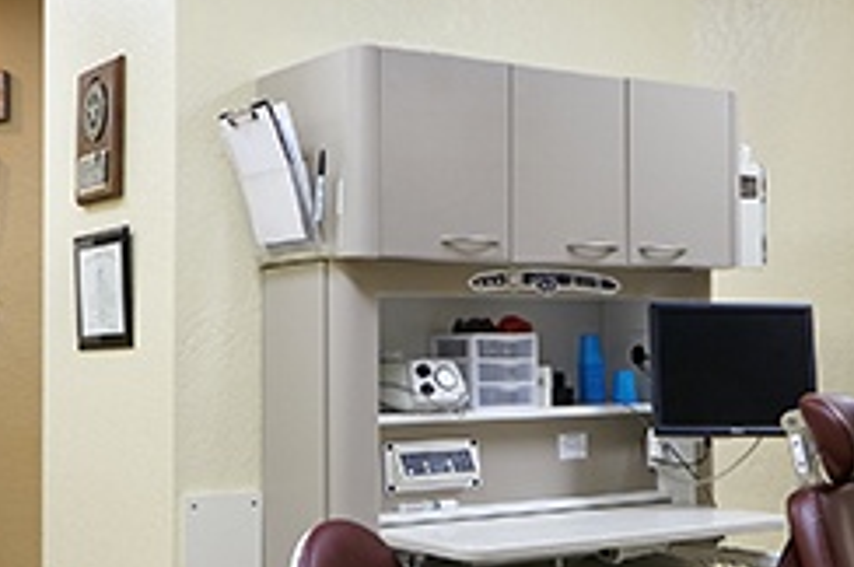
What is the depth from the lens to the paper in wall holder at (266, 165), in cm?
337.1
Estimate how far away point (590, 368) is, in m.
3.94
